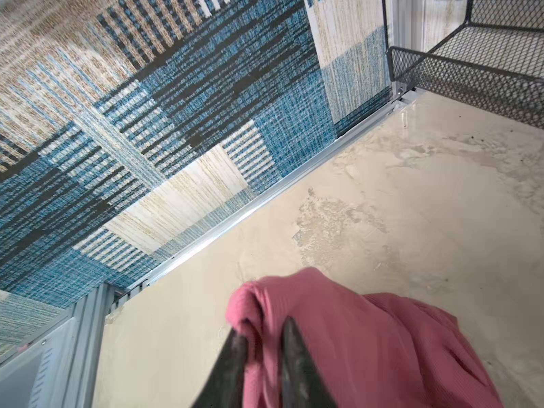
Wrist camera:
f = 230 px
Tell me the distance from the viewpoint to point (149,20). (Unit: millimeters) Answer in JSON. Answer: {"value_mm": 272}
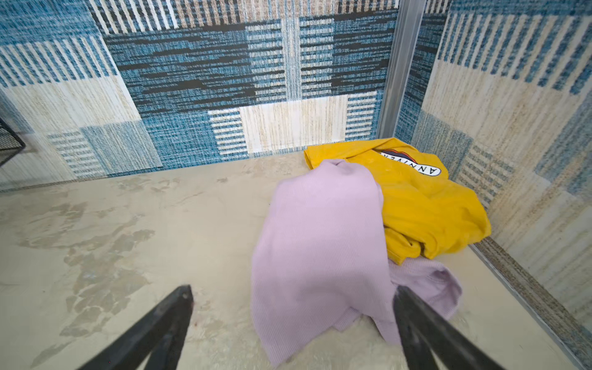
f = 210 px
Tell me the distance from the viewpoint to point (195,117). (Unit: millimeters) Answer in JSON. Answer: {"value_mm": 468}
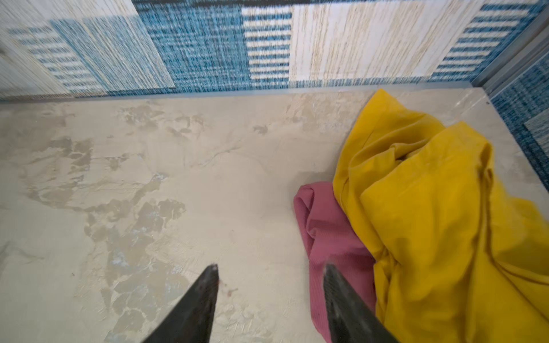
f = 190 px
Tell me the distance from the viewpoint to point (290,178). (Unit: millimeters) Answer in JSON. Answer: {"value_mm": 266}
